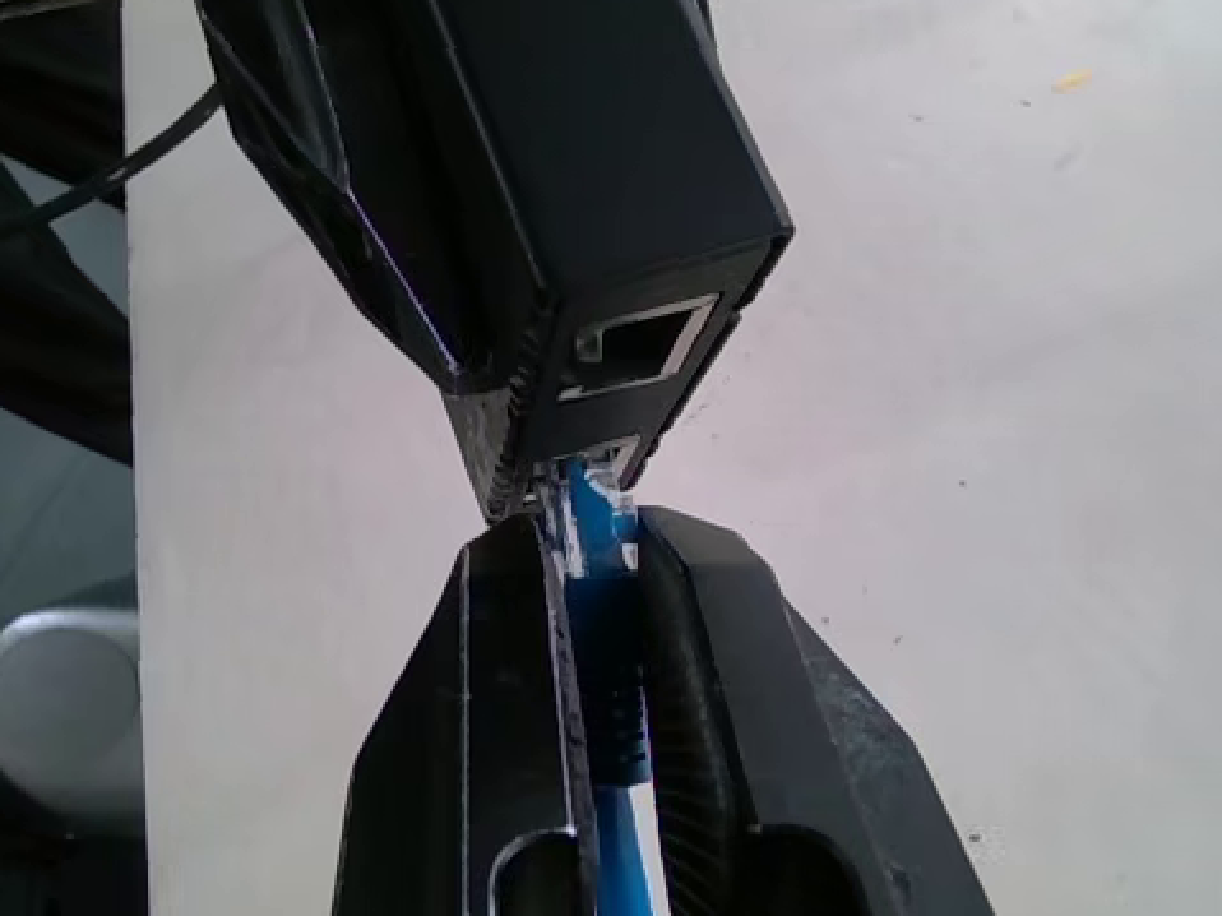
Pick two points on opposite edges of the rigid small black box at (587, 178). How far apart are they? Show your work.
Physical size ≈ 2.2 cm
Endpoints: (455, 198), (755, 153)
Size in the image = √((755 − 455)² + (198 − 153)²) = 303 px
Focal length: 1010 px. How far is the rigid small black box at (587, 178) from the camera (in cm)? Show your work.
Distance from the camera = focal length × physical size ÷ size in the image = 1010 × 2.2 ÷ 303 = 7.3 cm
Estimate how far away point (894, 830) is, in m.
0.060
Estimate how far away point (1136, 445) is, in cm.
19.2
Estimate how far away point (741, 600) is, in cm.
7.8
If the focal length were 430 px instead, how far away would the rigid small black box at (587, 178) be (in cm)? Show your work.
Distance from the camera = focal length × physical size ÷ size in the image = 430 × 2.2 ÷ 303 = 3.1 cm
